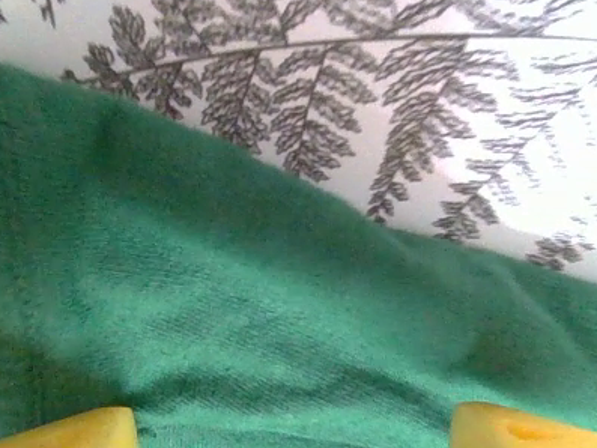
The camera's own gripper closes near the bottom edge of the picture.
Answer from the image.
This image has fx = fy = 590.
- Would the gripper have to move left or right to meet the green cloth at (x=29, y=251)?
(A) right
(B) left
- B
